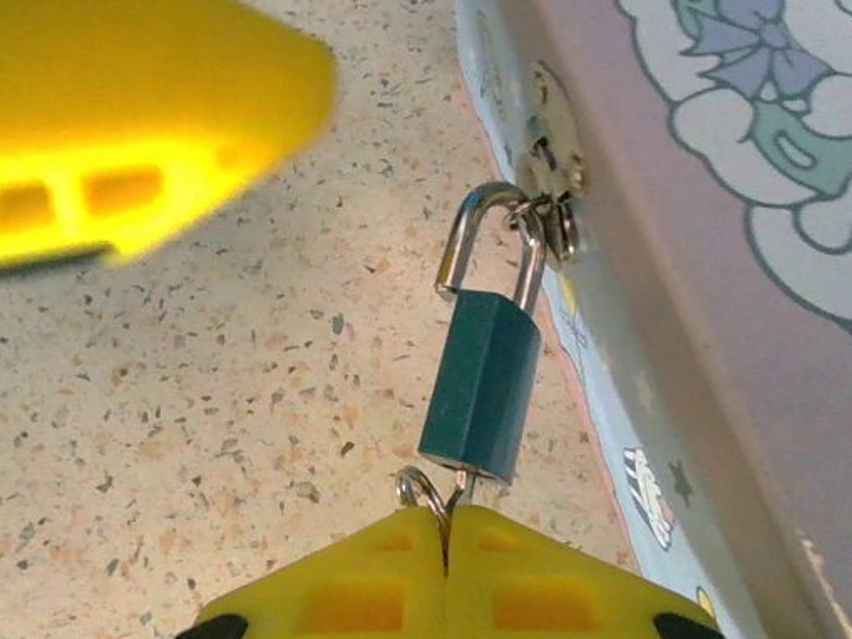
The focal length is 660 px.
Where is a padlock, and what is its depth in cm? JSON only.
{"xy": [486, 378], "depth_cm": 9.3}
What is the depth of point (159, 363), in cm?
15.2
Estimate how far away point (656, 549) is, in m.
0.108
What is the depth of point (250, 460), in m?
0.141
